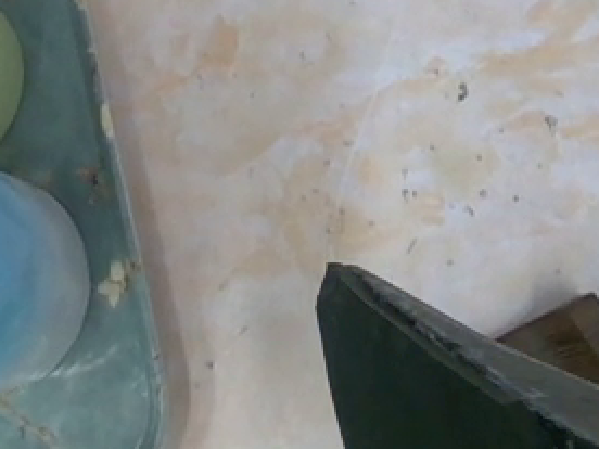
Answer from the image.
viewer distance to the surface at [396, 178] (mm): 347
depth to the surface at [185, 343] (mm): 352
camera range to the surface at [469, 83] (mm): 347
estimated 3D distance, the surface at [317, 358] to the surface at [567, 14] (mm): 145
